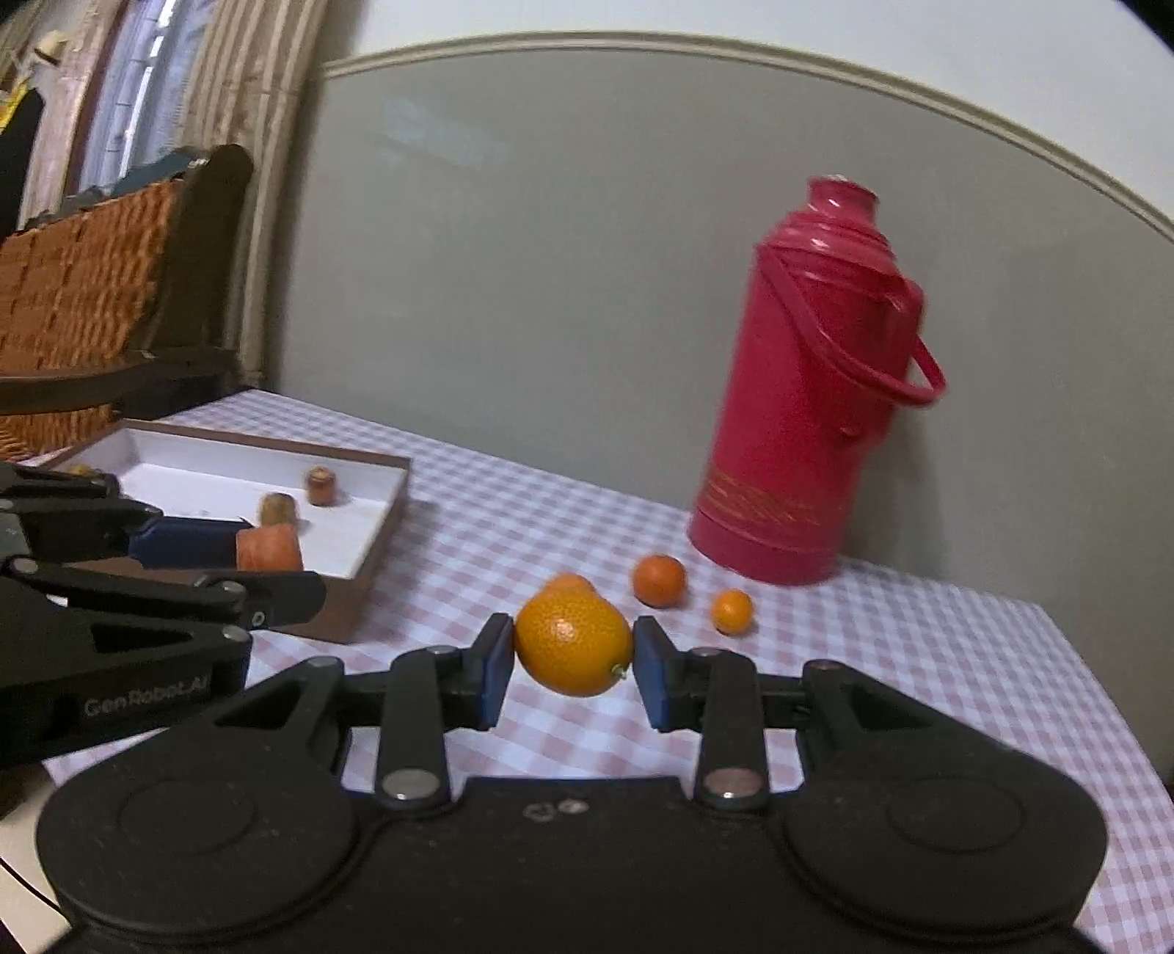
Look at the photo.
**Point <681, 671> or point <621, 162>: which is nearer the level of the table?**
Point <681, 671>.

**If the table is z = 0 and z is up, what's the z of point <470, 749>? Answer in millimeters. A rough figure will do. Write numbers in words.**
Zero millimetres.

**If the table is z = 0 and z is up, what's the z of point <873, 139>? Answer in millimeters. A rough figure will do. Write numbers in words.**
Four hundred seventy millimetres.

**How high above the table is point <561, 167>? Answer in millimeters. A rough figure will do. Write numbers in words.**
Three hundred sixty-one millimetres.

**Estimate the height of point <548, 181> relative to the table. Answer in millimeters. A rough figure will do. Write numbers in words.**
Three hundred forty-two millimetres.

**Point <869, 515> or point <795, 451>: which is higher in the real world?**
Point <795, 451>.

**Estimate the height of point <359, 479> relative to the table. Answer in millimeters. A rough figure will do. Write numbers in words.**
Twenty-two millimetres.

